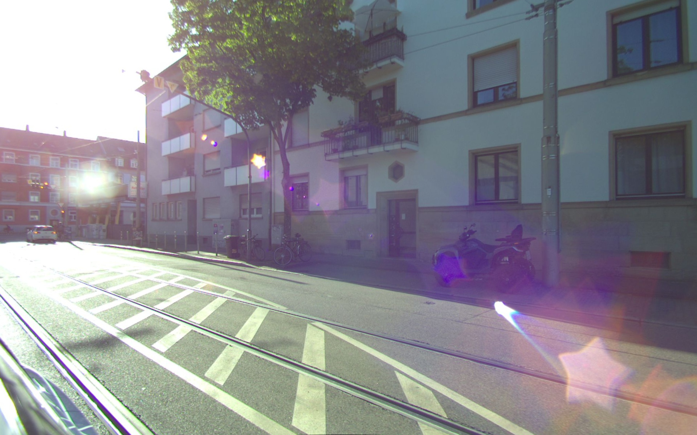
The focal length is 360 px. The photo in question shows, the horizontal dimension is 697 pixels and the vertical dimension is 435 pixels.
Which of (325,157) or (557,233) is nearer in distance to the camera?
(557,233)

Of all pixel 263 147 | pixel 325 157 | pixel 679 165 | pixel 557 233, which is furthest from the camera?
pixel 263 147

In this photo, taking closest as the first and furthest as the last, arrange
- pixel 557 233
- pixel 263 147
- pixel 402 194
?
pixel 557 233
pixel 402 194
pixel 263 147

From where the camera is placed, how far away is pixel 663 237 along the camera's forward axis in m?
8.60

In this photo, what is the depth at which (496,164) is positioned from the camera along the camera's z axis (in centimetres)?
1144

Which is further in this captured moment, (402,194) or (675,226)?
(402,194)

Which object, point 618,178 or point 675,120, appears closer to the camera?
point 675,120

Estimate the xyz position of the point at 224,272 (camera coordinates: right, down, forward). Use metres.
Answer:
(-3.91, 1.81, 11.91)

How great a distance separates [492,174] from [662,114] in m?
4.40

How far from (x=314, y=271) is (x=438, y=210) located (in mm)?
4710

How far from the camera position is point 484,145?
11.5 meters

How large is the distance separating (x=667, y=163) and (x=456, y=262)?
5.76m

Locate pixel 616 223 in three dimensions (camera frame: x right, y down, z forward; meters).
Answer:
(6.95, 0.17, 9.19)

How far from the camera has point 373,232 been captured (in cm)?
1431

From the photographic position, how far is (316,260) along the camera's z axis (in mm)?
14646

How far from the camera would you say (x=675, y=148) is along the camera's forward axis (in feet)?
29.2

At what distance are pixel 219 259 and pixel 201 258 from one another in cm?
129

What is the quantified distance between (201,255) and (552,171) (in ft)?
51.4

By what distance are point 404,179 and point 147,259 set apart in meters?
13.2

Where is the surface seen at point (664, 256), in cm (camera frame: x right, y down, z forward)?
(769, 93, 867)

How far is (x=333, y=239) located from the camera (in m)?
15.7

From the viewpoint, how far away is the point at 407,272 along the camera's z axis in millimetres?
11243

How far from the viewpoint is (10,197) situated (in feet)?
213
